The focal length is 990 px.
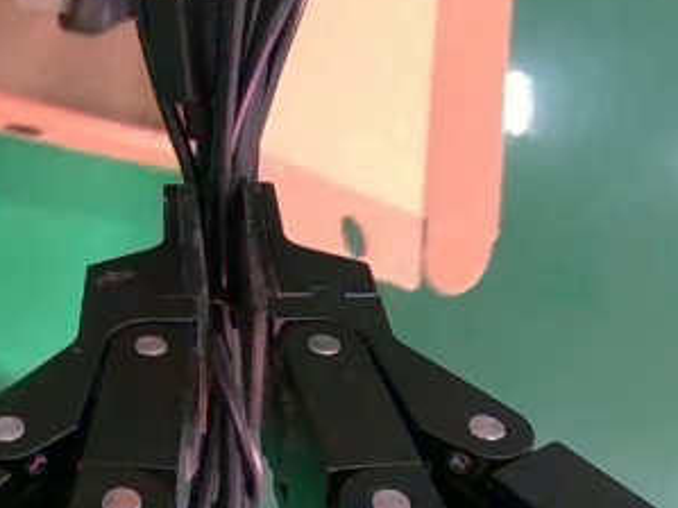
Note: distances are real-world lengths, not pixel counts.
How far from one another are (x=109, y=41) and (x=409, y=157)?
0.18 metres

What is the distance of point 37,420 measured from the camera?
0.330 ft

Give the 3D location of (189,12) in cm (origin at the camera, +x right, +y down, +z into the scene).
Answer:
(-2.3, -3.7, 14.9)

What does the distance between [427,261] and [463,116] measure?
88mm

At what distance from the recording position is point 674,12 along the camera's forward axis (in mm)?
705

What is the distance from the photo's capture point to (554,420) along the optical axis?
2.008ft

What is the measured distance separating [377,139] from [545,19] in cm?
16.5

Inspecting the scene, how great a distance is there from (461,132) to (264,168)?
0.493 feet

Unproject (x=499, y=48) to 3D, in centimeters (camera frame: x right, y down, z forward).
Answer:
(9.1, -12.1, 59.9)

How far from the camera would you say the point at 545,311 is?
0.61 meters

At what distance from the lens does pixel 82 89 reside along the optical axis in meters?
0.43

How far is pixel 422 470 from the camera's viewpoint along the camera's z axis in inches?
3.82

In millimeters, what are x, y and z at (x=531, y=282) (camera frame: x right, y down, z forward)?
(108, 16, 608)

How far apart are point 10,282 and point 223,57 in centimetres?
29.9

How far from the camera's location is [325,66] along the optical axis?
502 millimetres

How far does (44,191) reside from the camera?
42.4cm

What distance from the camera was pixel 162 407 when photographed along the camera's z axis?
0.10m

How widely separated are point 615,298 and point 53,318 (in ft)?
1.22
